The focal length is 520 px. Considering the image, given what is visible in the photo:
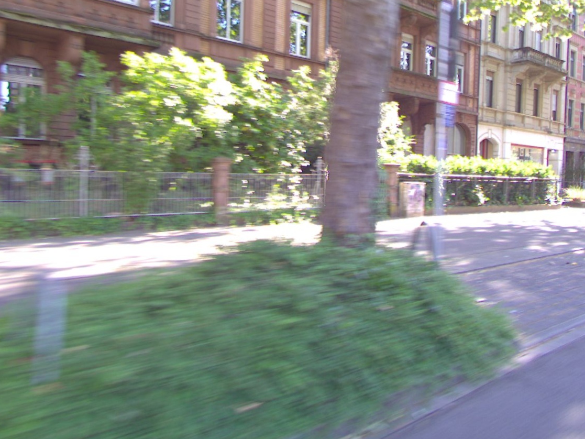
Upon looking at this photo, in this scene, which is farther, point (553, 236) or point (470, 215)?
point (470, 215)

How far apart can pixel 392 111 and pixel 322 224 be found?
790 inches

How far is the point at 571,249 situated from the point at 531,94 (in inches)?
1016

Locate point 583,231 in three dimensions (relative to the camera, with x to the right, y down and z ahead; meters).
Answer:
(7.43, 0.28, 13.37)

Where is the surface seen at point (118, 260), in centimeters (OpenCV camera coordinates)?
(-247, 54, 741)

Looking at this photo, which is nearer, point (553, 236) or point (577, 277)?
point (577, 277)

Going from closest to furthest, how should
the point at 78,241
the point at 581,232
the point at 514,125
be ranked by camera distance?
the point at 78,241, the point at 581,232, the point at 514,125

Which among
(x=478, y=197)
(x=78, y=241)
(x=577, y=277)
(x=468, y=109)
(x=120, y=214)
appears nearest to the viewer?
(x=577, y=277)

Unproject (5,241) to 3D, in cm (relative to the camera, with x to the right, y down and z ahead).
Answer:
(-458, 32, 832)

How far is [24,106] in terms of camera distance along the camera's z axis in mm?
12319

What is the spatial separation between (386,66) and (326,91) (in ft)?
54.7

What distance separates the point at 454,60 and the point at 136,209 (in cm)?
735

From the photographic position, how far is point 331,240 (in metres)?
4.63

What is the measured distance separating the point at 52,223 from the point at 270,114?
5.71 m

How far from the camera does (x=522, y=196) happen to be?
20.4 metres

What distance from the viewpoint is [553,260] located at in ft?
29.2

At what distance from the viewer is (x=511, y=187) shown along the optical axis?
66.6ft

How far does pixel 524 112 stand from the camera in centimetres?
3231

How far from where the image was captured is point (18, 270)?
6.48 m

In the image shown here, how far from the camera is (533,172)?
21.2m

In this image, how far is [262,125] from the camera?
12.3 metres

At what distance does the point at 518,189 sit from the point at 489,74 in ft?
39.2

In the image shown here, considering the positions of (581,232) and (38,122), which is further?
(581,232)
